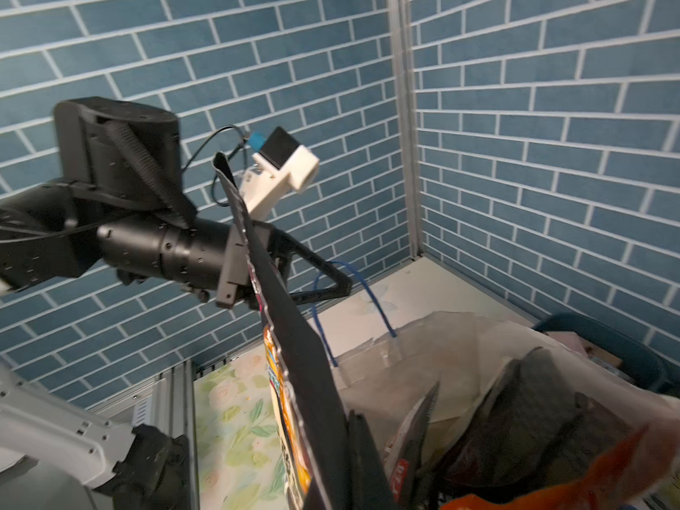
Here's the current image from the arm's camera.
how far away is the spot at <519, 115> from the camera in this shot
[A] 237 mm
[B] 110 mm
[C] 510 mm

C

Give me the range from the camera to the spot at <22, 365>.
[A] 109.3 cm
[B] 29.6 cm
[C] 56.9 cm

C

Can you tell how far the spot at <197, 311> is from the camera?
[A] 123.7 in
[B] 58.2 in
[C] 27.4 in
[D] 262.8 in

C

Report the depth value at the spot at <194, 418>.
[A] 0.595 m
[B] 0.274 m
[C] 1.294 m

A

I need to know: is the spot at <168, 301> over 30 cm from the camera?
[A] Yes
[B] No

A

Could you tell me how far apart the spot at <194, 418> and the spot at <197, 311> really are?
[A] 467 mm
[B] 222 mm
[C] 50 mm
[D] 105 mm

B

